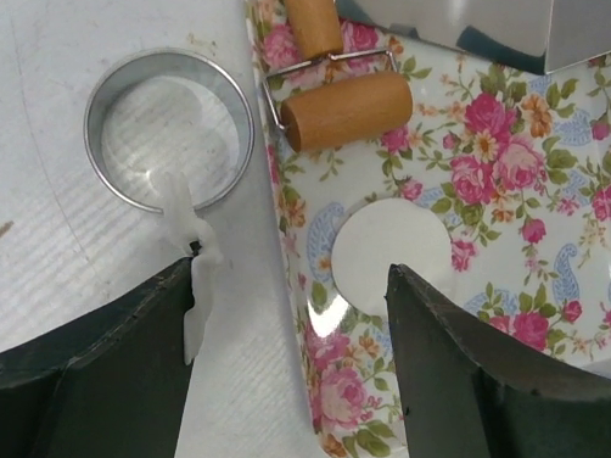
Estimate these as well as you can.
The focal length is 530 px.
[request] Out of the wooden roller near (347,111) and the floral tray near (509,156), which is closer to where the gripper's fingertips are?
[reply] the wooden roller
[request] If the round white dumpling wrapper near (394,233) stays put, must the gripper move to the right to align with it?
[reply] yes
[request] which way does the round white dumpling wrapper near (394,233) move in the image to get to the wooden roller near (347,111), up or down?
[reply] up
